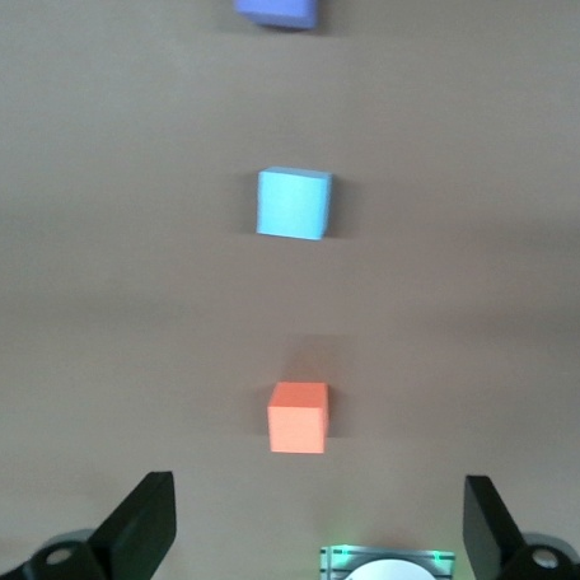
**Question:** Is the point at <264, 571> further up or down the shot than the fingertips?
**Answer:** Down

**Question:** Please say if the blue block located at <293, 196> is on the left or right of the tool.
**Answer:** Left

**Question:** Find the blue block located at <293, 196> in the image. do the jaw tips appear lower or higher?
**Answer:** Lower

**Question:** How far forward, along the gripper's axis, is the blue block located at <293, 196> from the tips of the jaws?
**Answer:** Approx. 327 millimetres

